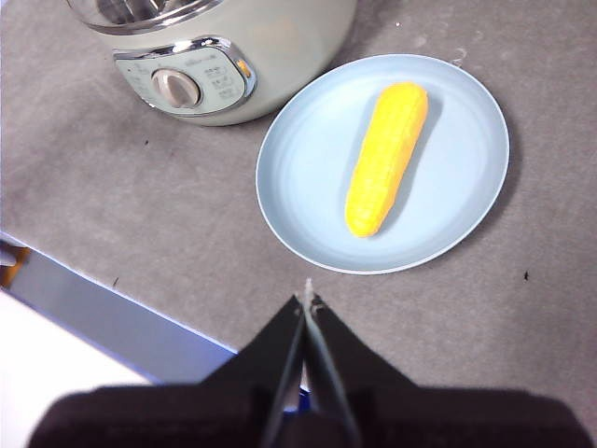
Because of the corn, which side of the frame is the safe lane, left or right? left
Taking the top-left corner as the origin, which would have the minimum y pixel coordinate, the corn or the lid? the lid
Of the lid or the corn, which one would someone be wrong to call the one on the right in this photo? the lid
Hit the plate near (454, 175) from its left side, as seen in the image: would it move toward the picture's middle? no
